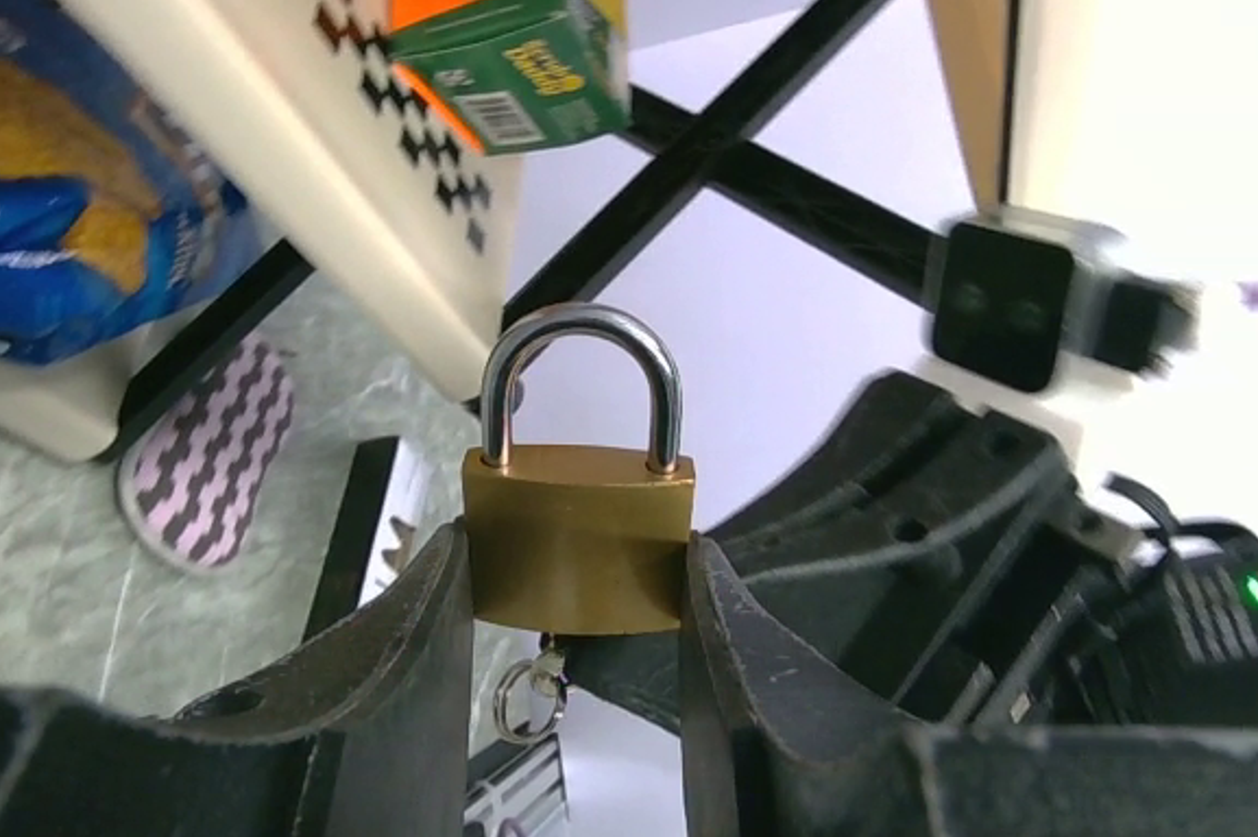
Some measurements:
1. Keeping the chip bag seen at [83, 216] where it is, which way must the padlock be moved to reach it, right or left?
left
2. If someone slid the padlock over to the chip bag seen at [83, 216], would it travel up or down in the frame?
up
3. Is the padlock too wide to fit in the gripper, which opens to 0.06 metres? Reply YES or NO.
NO
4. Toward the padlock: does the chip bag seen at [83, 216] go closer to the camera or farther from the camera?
closer
